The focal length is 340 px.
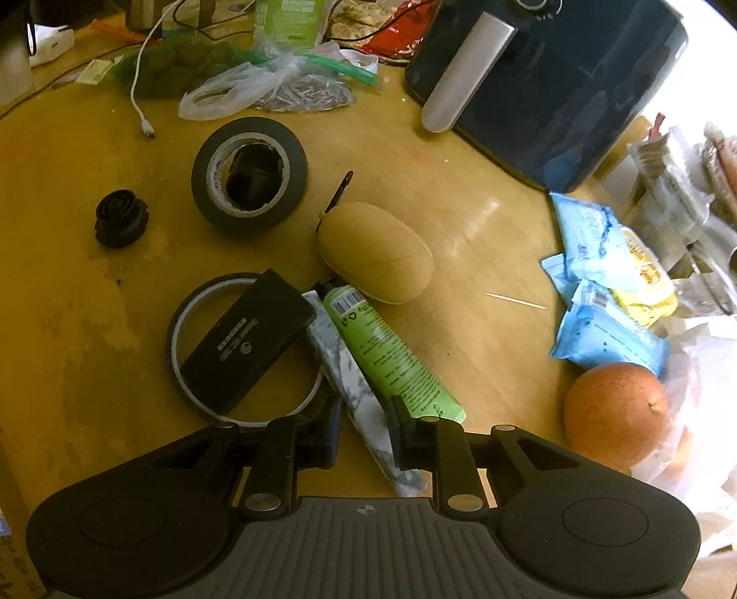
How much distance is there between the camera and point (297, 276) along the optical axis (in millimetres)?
205

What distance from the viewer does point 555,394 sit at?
0.222 metres

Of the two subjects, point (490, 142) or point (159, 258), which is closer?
point (159, 258)

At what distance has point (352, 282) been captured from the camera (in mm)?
187

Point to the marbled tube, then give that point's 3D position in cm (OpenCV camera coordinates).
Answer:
(355,392), at (-0.5, 3.4, 16.6)

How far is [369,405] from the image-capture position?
0.544 feet

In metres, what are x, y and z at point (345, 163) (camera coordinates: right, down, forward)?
(-0.016, -0.130, 0.266)

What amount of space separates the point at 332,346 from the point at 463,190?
0.211 m

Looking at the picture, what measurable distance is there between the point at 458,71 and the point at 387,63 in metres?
0.245

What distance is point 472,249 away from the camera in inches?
10.26

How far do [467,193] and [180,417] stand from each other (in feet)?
0.945

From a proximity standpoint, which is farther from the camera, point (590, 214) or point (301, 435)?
point (590, 214)

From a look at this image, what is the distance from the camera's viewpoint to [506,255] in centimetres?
26.9

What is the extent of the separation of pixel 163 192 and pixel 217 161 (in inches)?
2.38

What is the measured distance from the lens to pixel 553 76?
222mm

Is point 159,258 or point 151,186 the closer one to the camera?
point 159,258

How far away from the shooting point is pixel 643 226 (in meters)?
0.290

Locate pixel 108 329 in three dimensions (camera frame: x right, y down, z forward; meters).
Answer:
(-0.146, 0.005, 0.158)
